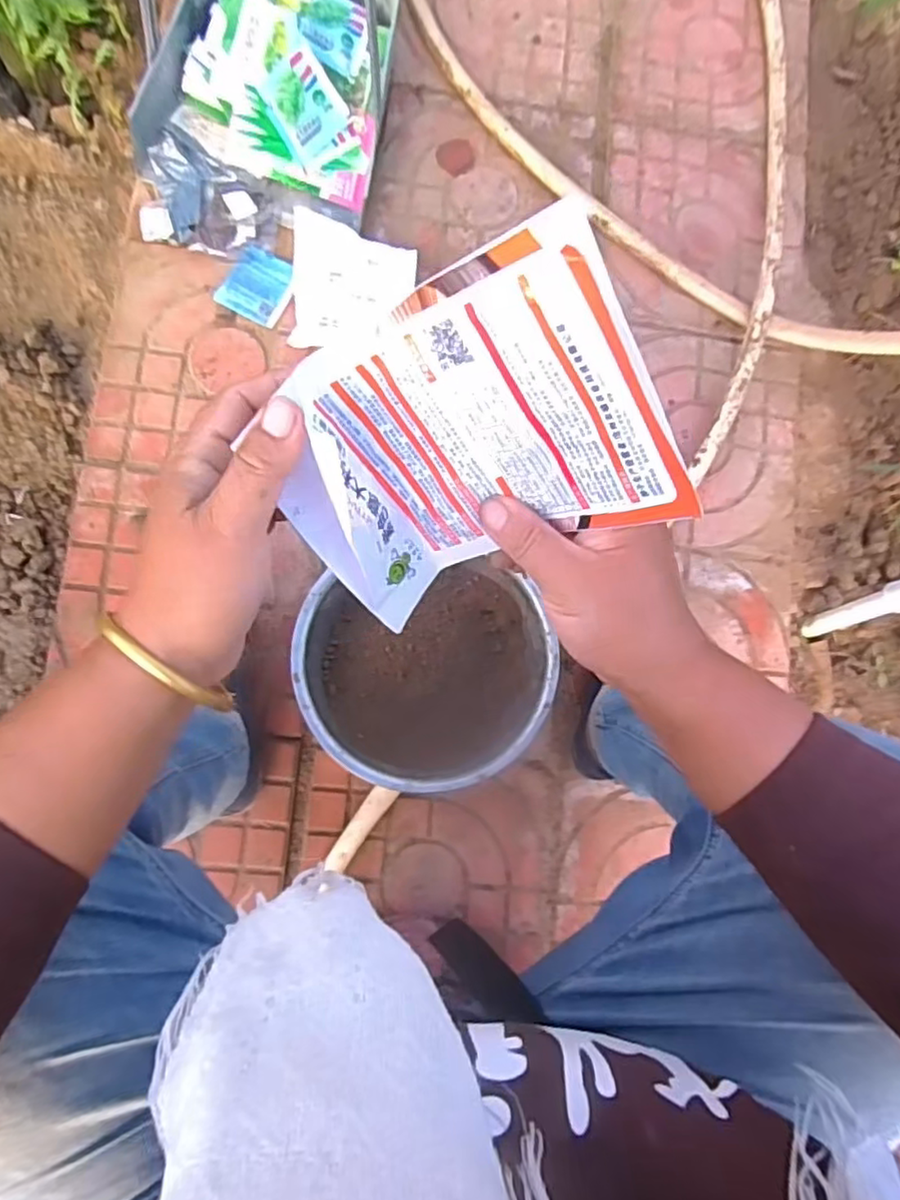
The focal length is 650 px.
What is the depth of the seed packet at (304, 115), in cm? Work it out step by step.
Edge pixels: (277, 61), (338, 157)
True size: about 14.1 cm
Size in the image = sqrt((338 - 277)^2 + (157 - 61)^2) = 114 px
Distance = focal length * true size / size in the image = 650 * 14.1 / 114 = 80.4 cm
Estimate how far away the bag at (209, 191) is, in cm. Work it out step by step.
Edge pixels: (141, 217), (277, 217)
True size: about 17.3 cm
Size in the image = 277 - 141 = 136 px
Distance = focal length * true size / size in the image = 650 * 17.3 / 136 = 82.7 cm
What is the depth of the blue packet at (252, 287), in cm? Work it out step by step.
Edge pixels: (274, 255), (240, 317)
True size: about 8.9 cm
Size in the image = sqrt((274 - 240)^2 + (317 - 255)^2) = 71 px
Distance = focal length * true size / size in the image = 650 * 8.9 / 71 = 81.5 cm
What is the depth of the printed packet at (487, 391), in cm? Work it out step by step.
Edge pixels: (278, 506), (644, 361)
True size: about 17.2 cm
Size in the image = sqrt((644 - 278)^2 + (506 - 361)^2) = 394 px
Distance = focal length * true size / size in the image = 650 * 17.2 / 394 = 28.4 cm
